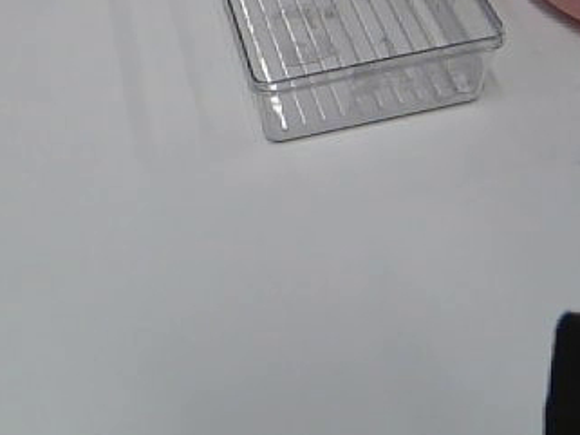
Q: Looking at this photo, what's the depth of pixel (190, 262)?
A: 43.1 cm
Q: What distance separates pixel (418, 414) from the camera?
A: 38.2 cm
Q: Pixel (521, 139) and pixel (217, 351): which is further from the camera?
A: pixel (521, 139)
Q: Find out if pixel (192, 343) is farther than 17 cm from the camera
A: yes
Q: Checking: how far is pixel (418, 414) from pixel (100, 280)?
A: 15.9 cm
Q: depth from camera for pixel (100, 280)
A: 42.6 cm
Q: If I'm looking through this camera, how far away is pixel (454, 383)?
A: 39.0 cm
